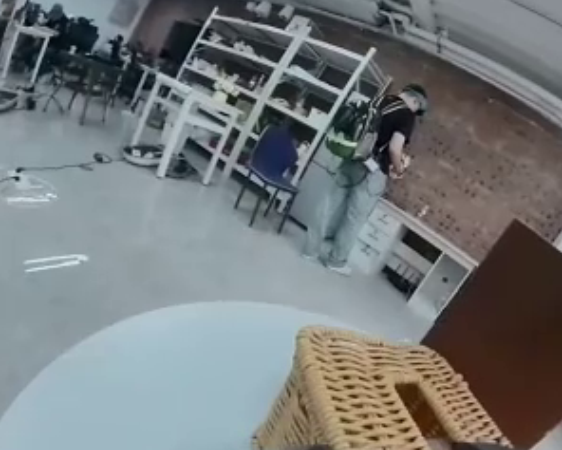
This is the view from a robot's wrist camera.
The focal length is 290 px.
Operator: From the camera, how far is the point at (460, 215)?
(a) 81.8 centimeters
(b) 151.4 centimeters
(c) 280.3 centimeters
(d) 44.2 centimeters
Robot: c
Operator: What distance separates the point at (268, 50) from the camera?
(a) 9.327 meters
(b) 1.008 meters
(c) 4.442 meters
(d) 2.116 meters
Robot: c
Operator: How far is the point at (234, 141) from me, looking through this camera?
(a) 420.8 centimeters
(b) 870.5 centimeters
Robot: a
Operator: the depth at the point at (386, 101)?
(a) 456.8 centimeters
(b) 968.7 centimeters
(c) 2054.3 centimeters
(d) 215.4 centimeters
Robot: d
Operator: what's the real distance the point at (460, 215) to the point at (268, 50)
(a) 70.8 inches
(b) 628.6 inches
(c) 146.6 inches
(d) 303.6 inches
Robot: c
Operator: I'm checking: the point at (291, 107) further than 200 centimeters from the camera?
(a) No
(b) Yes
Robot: b
